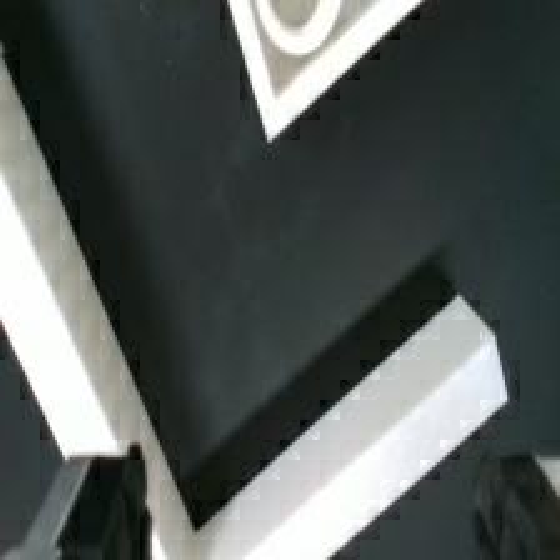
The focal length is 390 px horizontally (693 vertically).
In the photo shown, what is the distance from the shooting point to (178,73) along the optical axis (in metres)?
0.17

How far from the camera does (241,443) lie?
0.20 metres

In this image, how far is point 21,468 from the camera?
0.621 feet

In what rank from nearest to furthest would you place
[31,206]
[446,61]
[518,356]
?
[31,206] → [446,61] → [518,356]

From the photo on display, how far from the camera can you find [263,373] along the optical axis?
19.4 cm

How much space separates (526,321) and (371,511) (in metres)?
0.10

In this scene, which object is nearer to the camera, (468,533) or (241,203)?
(241,203)

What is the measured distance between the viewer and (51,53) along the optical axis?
161 mm

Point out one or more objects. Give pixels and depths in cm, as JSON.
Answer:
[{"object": "round socket", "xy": [313, 38], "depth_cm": 14.0}]

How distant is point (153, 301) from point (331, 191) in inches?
3.42

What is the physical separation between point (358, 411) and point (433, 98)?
8.8cm

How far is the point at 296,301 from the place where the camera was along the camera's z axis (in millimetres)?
189

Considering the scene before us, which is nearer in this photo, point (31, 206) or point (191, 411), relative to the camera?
point (31, 206)

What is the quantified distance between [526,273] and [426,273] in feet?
0.17

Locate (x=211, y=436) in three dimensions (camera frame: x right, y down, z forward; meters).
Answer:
(-0.036, 0.045, 0.197)

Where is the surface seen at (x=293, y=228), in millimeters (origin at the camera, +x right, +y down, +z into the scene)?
(5, -12, 183)

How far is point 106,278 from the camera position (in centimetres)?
17.9

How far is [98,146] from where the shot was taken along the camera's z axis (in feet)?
0.55
